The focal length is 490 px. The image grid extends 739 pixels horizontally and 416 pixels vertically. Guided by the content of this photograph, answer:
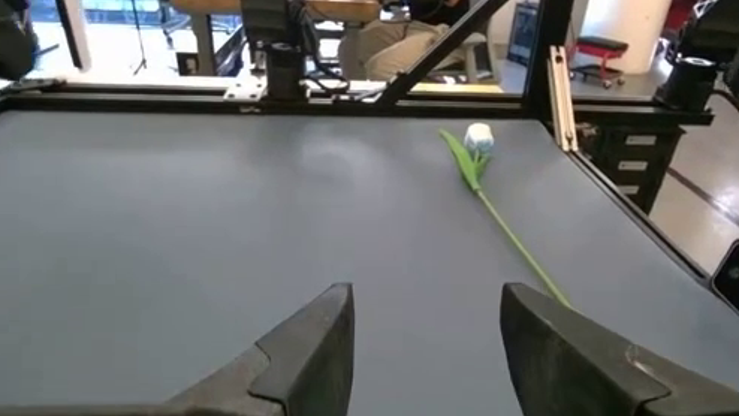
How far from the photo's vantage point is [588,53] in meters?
4.027

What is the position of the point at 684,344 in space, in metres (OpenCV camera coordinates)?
(0.218, 0.095, 0.323)

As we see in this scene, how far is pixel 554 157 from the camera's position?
604 millimetres

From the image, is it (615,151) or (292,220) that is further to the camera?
(615,151)

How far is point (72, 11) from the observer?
11.446 ft

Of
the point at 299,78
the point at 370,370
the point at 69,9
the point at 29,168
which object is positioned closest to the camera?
the point at 370,370

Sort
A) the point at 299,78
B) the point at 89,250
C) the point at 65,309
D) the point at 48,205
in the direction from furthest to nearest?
1. the point at 299,78
2. the point at 48,205
3. the point at 89,250
4. the point at 65,309

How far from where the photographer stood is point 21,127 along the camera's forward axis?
618 mm

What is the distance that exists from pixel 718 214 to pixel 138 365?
9.161 feet

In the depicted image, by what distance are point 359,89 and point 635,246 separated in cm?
45.9

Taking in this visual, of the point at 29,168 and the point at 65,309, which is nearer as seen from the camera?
the point at 65,309

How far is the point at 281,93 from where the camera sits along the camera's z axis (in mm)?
696

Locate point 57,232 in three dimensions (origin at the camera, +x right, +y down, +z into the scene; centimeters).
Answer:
(-26.6, 2.1, 41.8)

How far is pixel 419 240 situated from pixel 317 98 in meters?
0.362

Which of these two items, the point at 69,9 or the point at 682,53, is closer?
the point at 682,53

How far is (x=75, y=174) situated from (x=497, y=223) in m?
0.435

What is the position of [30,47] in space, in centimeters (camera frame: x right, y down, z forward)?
(-17.9, -8.5, 26.2)

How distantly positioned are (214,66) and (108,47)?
2.379 m

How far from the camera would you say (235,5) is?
65.61 inches

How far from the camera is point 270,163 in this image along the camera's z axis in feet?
1.827

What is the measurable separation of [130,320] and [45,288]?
3.18 inches

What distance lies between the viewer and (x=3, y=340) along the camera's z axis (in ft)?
1.013

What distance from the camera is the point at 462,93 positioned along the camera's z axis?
2.501 feet
